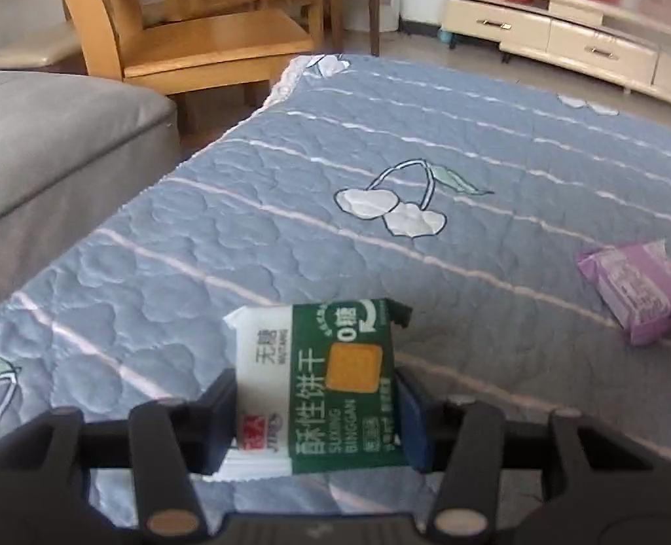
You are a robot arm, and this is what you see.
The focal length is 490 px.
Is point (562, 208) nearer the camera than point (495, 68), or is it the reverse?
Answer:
point (562, 208)
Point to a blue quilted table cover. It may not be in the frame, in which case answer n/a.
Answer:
(518, 174)
